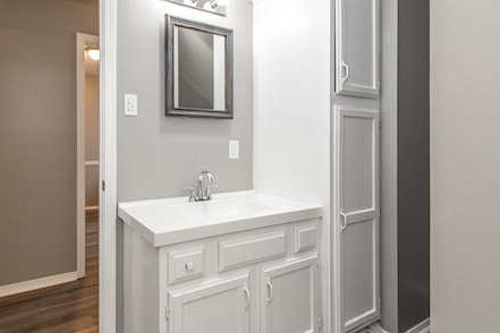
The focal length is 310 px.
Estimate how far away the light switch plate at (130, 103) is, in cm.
176.1
